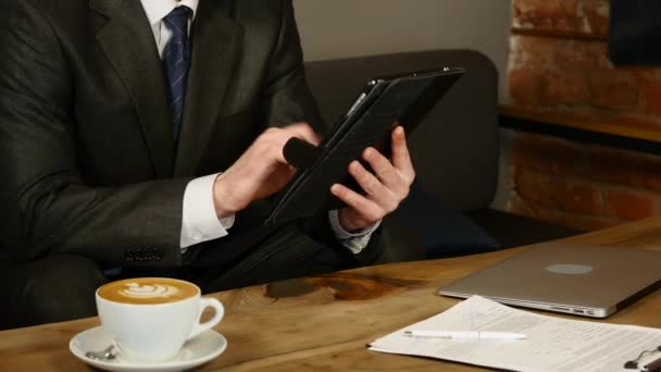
[request] Could you estimate how far the white shirt cuff @ x=201, y=214 is from the camera?
[reply] 2.2 m
[request] What is the real-world size of the tablet computer at its longest?
[reply] 0.3 m
[request] Would you say the white coffee cup is wider than 0.2 m? Yes or no?
[reply] No
[request] the depth at the white coffee cup?
[reply] 1.7 m
[request] Can you tell how far the tablet computer is from the camera?
[reply] 2.0 m
[request] When you look at this picture and think about how far things are from the camera, which would you say is nearer, the navy striped necktie or the white pen?
[reply] The white pen
